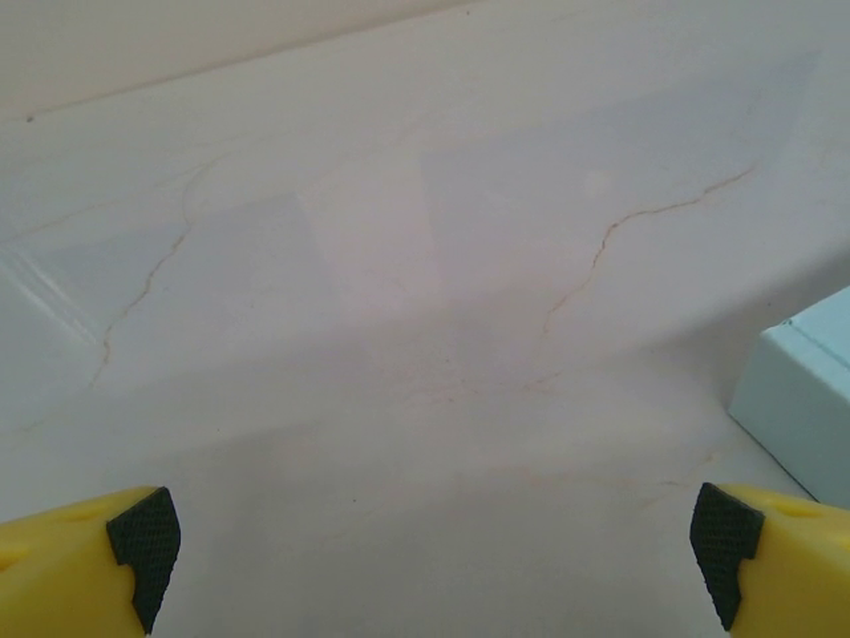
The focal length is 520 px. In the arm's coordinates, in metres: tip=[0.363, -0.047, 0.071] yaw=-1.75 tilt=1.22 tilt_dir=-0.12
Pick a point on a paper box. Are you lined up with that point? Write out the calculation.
Paper box: at (804, 399)
Going straight down, the gripper lands at: (468, 603)
Error right in the image: about 0.086 m
Error up in the image: about 0.032 m
Image right, in the arm's axes = (cos(yaw), sin(yaw)) = (cos(-1.75), sin(-1.75)) = (-0.178, -0.984)
Image up, in the arm's axes = (-sin(yaw), cos(yaw)) = (0.984, -0.178)
Move = error right * image right + error up * image up = 0.086 * (-0.178, -0.984) + 0.032 * (0.984, -0.178) = (0.016, -0.090) m
New position = tip + move = (0.363, -0.047) + (0.016, -0.090) = (0.379, -0.137) m
Length of the move = sqrt(0.016^2 + (-0.090)^2) = 0.091 m
Lined up (within 0.02 m)? 0.091 >= 0.02, so no
